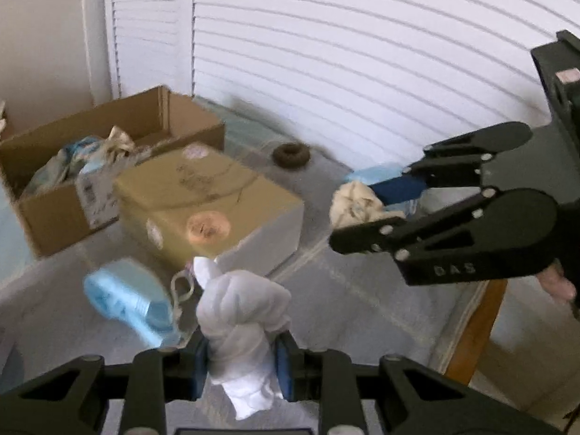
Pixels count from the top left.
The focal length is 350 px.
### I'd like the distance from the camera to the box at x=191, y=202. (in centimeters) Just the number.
24.8

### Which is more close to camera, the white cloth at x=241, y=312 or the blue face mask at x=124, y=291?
white cloth

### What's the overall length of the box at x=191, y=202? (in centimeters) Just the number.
15.2

